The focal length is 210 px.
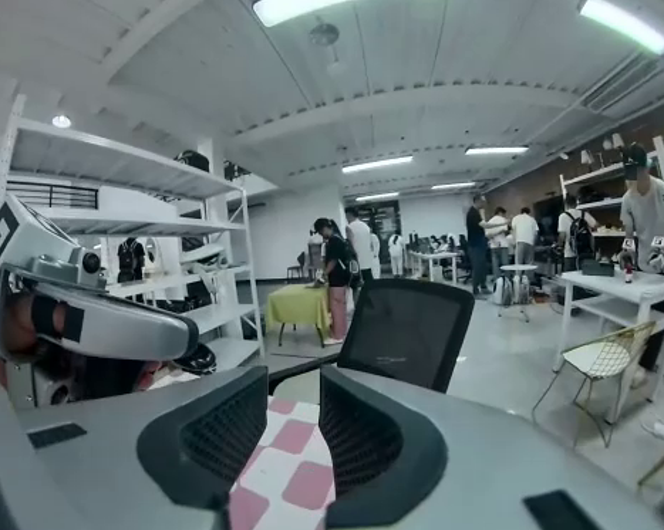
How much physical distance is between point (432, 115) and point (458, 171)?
10.085 ft

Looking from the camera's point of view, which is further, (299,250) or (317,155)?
(299,250)

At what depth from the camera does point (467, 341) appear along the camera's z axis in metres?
2.261

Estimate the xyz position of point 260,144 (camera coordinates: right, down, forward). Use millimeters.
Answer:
(-1042, -1880, 2924)

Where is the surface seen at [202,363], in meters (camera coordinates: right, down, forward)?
(-1.037, 0.824, 1.474)

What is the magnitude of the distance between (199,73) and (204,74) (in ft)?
0.143

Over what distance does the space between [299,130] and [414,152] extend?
2668mm

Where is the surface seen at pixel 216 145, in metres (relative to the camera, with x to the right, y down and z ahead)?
(-1.409, -1.537, 2.256)

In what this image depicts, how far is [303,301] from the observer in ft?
7.685

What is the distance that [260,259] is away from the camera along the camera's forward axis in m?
5.005

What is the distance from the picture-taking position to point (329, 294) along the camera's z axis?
2539mm

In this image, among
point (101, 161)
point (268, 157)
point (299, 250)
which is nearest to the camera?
point (101, 161)

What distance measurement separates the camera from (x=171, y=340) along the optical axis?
0.094 meters

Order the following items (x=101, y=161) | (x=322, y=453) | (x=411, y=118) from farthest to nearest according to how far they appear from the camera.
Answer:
(x=411, y=118)
(x=101, y=161)
(x=322, y=453)

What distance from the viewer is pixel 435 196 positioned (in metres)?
5.195

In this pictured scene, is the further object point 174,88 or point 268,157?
point 268,157

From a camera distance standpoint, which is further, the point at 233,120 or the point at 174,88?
the point at 233,120

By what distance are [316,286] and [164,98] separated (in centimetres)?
277.3

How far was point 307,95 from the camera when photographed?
210.1cm

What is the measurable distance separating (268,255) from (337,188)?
2.267m

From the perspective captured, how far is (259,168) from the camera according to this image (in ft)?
11.619

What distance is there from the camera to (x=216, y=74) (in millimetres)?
1449

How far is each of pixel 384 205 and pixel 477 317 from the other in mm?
3177
